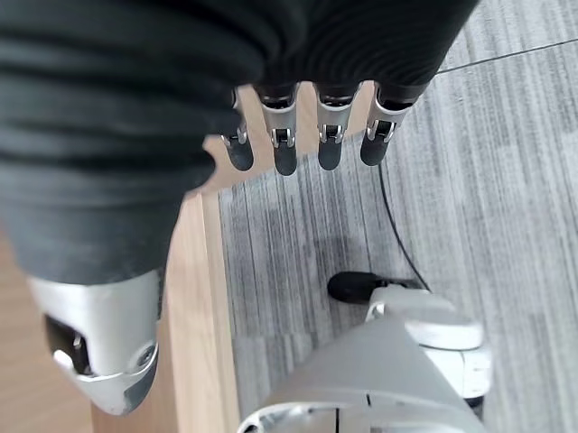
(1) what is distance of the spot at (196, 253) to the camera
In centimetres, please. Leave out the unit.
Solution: 64.4
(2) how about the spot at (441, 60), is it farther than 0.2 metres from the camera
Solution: No.
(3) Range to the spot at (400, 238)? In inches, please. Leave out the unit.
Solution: 23.0
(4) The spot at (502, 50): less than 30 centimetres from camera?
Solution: No.
